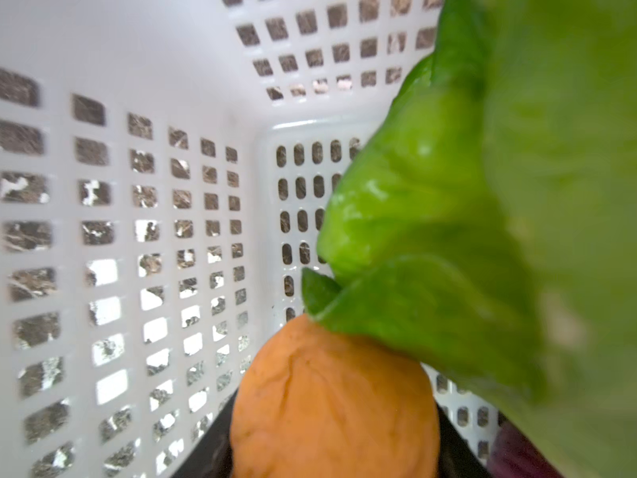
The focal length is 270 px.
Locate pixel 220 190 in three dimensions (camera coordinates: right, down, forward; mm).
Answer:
(-42, -20, 118)

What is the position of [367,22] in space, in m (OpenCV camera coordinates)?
(0.017, -0.068, 0.090)

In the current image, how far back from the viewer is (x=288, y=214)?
0.146 m

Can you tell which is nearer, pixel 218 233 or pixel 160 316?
pixel 160 316

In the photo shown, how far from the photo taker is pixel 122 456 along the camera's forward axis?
0.262ft

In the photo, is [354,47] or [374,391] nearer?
[374,391]

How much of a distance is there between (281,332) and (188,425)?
3.5 cm

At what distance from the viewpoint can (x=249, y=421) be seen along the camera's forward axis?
63 mm

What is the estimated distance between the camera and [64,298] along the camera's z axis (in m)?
0.069

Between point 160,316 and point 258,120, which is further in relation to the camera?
point 258,120

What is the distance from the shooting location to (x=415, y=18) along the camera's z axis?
3.46 inches

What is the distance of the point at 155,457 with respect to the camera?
0.063 m

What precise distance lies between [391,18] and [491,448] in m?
0.119

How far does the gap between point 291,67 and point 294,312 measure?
109 mm

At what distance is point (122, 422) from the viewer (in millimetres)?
80

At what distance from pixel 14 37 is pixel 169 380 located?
94 millimetres

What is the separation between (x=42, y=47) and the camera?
0.065 meters
